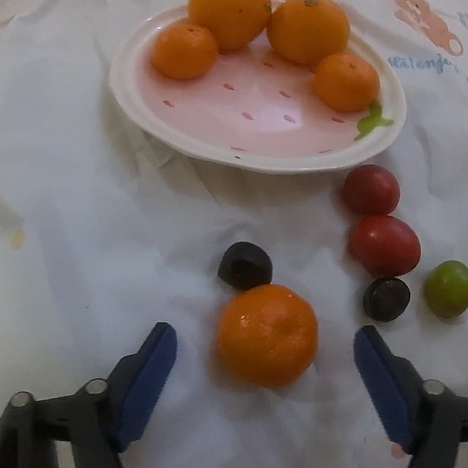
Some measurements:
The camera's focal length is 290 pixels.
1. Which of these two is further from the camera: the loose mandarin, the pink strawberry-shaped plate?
the pink strawberry-shaped plate
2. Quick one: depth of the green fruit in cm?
approximately 14 cm
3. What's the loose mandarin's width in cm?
approximately 4 cm
